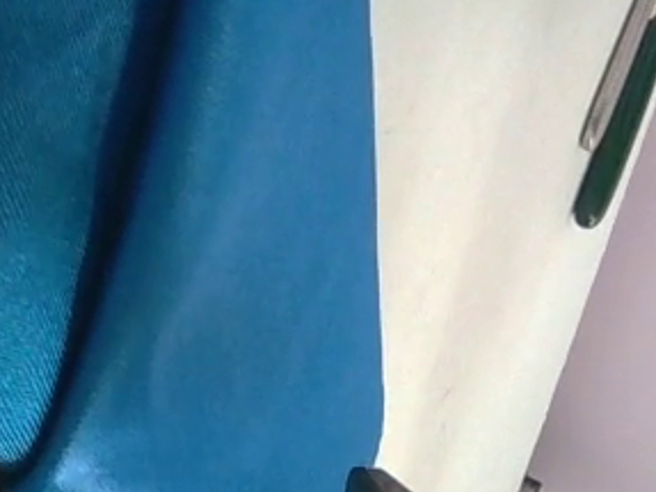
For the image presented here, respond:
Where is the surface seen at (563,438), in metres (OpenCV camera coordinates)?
(0.151, 0.127, 0.660)

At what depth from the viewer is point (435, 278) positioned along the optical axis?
11.54 inches

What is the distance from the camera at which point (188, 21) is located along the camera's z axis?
118 millimetres

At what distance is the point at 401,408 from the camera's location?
318mm

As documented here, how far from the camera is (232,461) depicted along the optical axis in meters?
0.16

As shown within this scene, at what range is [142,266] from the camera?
0.12 meters

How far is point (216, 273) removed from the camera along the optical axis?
0.14 metres

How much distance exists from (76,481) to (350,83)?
7.2 cm

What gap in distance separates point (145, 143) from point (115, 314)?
0.02m

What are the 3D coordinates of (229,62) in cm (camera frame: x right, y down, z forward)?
(-1.3, -2.2, 12.4)

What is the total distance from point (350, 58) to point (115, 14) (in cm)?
5.0

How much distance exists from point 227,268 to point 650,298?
49.2 cm

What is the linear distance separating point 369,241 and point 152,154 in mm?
63

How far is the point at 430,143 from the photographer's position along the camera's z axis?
24.7cm

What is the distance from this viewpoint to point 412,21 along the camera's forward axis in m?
0.21

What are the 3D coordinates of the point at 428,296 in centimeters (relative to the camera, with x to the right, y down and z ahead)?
(2.8, 1.5, 29.4)

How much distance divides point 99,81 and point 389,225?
0.457 ft

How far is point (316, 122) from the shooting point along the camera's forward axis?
0.484 ft
